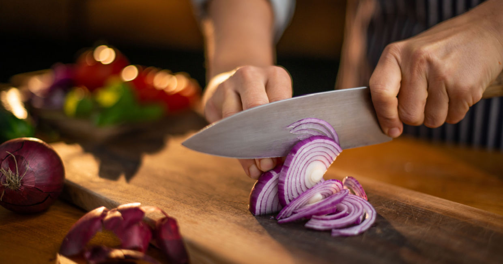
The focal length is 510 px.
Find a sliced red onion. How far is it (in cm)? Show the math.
Position in the image: (306, 166)
Edge pixels: (278, 197), (330, 138)
Apparent span = √((330 − 278)² + (197 − 138)²) = 79 px
True span ≈ 6.8 cm
Distance from the camera = focal length × true span / apparent span = 510 × 6.8 / 79 = 43.9 cm
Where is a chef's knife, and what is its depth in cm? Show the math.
Position in the image: (282, 114)
Edge pixels: (182, 143), (373, 111)
Apparent span = √((373 − 182)² + (143 − 111)²) = 194 px
True span ≈ 17.6 cm
Distance from the camera = focal length × true span / apparent span = 510 × 17.6 / 194 = 46.3 cm
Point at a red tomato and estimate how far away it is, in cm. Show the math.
Position in the image: (98, 67)
Edge pixels: (75, 79), (123, 55)
Apparent span = √((123 − 75)² + (79 − 55)²) = 54 px
True span ≈ 8.7 cm
Distance from the camera = focal length × true span / apparent span = 510 × 8.7 / 54 = 82.2 cm
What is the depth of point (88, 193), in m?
0.472
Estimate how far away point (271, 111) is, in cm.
45.5
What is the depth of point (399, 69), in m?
0.464
